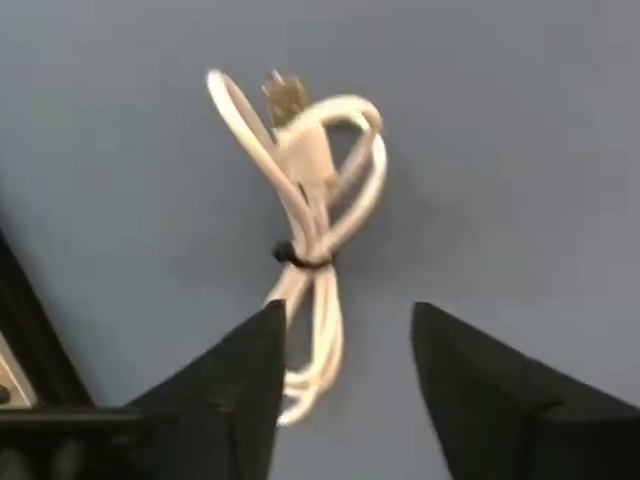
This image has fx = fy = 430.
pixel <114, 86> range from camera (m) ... 0.137
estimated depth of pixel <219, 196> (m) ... 0.146
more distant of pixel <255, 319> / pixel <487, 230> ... pixel <487, 230>
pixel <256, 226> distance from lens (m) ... 0.148
